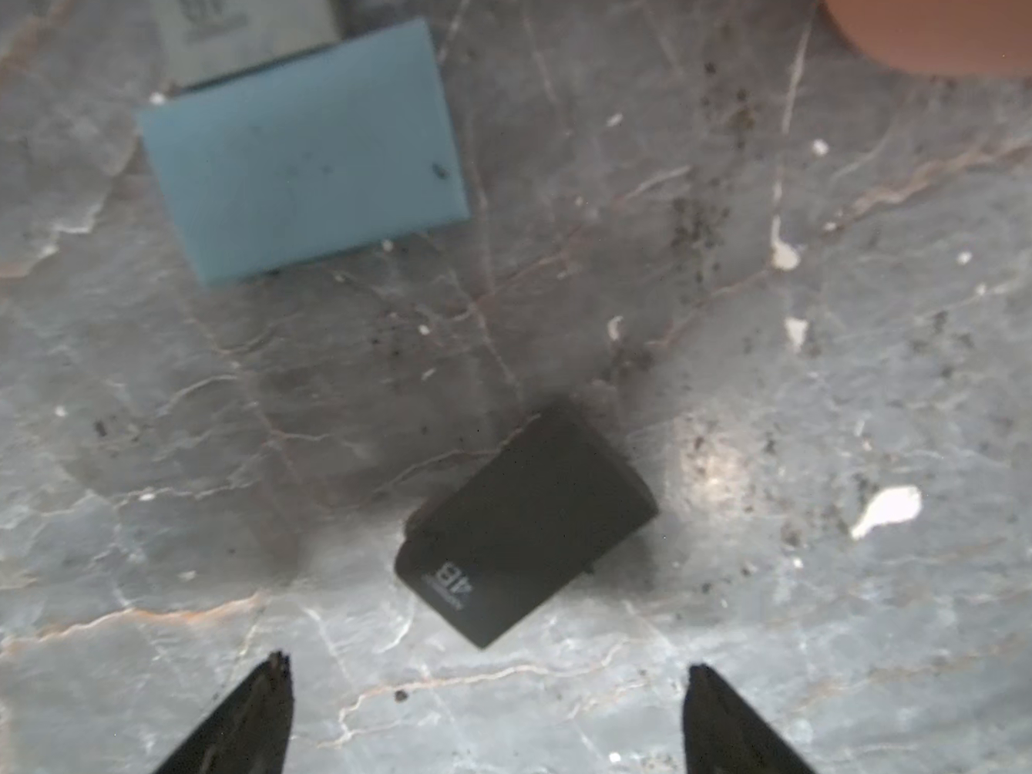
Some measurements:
(1) Roughly how long would you say the blue eraser near (304, 153) is? Use a full sentence.
Solution: The true length of the blue eraser near (304, 153), not its pixel size, is 4.7 cm.
(2) how far is it the blue eraser near (304, 153) to the black eraser near (524, 539)
Reply in plain English.
Solution: Straight-line distance, the blue eraser near (304, 153) to the black eraser near (524, 539): 7.1 cm.
(3) Can you tell how far the black eraser near (524, 539) is from the camera? Use a full sentence.
Solution: The depth of the black eraser near (524, 539) is 9.7 cm.
